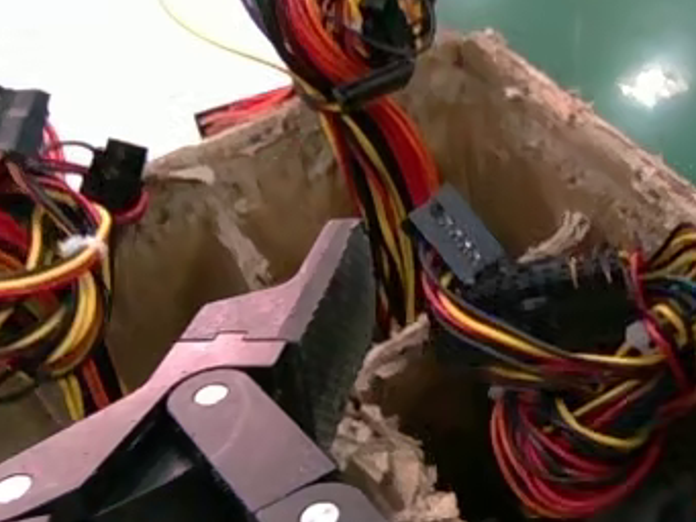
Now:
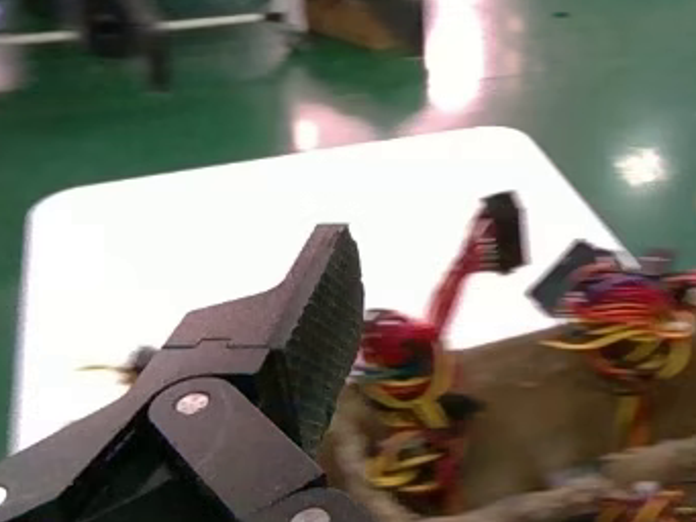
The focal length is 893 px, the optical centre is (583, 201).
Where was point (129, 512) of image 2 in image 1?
on the gripper
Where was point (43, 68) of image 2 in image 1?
out of view
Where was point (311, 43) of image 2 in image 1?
out of view
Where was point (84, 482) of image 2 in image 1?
on the gripper
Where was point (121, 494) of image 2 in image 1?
on the gripper
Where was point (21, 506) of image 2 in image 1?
on the gripper
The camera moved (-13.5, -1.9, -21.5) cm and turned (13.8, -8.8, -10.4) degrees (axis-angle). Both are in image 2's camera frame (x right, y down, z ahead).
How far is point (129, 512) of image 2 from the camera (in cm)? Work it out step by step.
In image 1: it moves with the camera, so can't triangulate
Depth by eye ≈ 9.2 cm
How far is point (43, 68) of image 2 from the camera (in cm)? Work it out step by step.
In image 1: out of view, so can't triangulate
Depth by eye ≈ 232.8 cm
